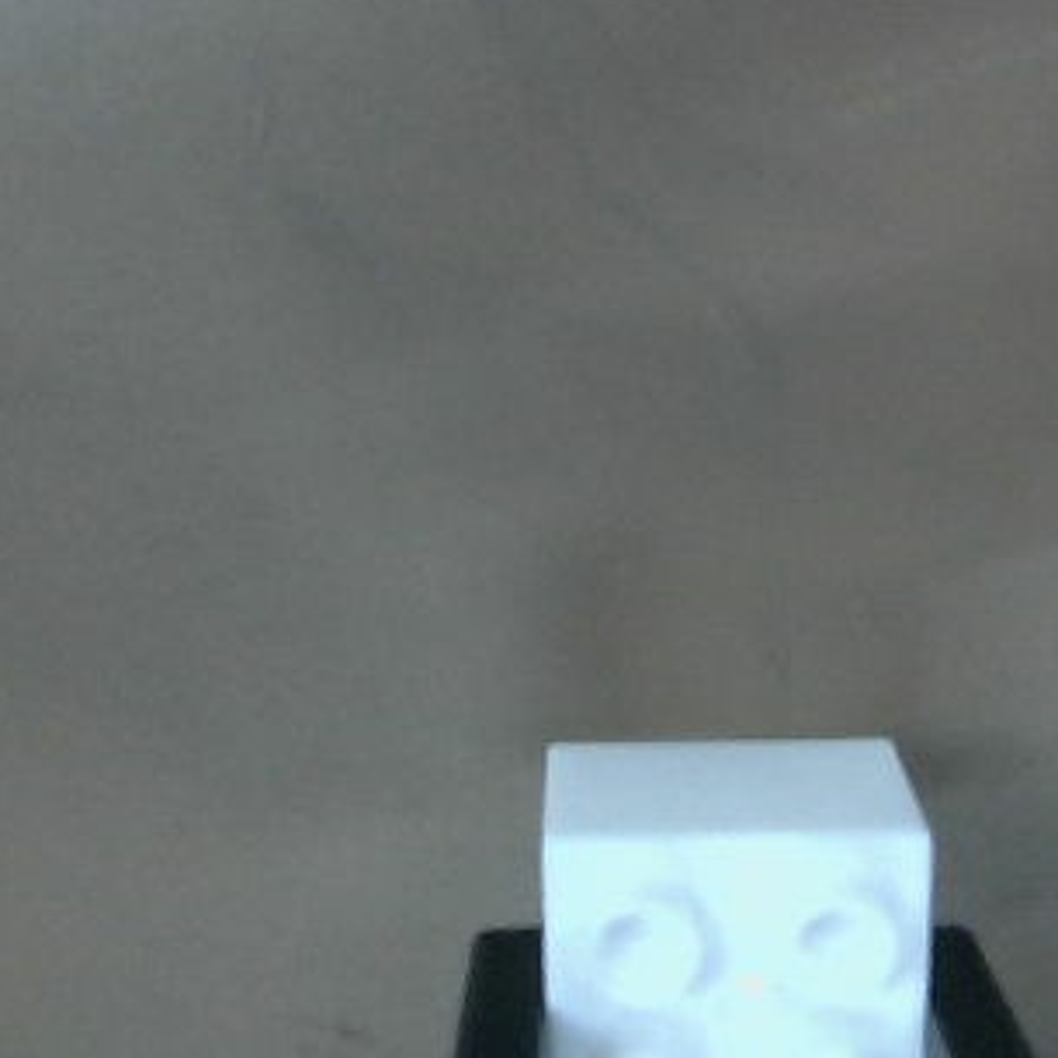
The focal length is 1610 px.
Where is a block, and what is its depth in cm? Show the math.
Position in the image: (730, 882)
Opposite edges: (546, 957), (927, 957)
Size in the image = 927 - 546 = 381 px
Physical size ≈ 3.2 cm
Depth = focal length × physical size / size in the image = 1610 × 3.2 / 381 = 13.5 cm
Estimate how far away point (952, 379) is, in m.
0.161
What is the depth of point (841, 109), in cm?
15.6
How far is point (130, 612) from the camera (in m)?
0.173
